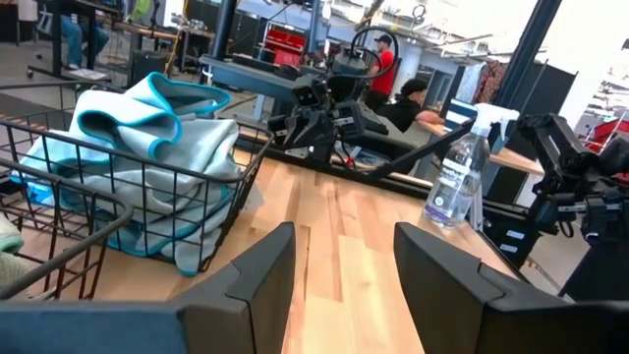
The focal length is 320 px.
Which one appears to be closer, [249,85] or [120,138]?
[120,138]

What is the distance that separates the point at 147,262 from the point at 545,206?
2.945ft

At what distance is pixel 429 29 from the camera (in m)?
4.778

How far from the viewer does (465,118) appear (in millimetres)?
2540

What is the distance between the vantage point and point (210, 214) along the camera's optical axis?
357 millimetres

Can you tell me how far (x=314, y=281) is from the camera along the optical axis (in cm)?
37.9

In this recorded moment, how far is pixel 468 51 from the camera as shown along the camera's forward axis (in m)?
4.719

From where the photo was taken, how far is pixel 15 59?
4.116 metres

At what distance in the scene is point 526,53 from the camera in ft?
2.246

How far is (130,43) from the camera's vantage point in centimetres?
471.0

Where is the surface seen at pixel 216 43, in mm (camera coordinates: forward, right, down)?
(1099, -349, -473)

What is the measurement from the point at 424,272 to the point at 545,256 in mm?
3609

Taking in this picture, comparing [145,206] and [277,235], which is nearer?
[277,235]

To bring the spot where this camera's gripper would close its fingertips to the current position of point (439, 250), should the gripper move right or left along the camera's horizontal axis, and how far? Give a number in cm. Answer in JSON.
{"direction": "right", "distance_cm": 2.1}

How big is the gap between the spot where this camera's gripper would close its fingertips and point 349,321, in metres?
0.263

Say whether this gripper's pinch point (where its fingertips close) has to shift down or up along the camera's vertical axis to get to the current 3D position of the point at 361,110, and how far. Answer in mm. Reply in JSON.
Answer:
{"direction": "up", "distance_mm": 139}

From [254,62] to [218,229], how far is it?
1.039m

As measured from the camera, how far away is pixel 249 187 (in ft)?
1.436

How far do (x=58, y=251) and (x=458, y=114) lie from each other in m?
2.734

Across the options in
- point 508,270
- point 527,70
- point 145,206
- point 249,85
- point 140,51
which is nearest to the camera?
point 145,206

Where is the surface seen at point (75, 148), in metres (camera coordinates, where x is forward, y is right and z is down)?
(0.290, -0.223, -0.029)

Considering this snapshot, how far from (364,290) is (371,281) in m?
0.024

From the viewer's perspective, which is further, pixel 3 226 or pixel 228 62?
pixel 228 62

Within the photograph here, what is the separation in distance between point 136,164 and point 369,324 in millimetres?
286

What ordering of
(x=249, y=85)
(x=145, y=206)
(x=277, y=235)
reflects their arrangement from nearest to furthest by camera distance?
(x=277, y=235) < (x=145, y=206) < (x=249, y=85)

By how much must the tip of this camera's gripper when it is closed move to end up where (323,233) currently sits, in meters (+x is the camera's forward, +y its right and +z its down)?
(0.385, 0.000, 0.064)

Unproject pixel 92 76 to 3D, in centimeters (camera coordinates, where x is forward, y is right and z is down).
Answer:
(423.6, -302.1, -139.7)
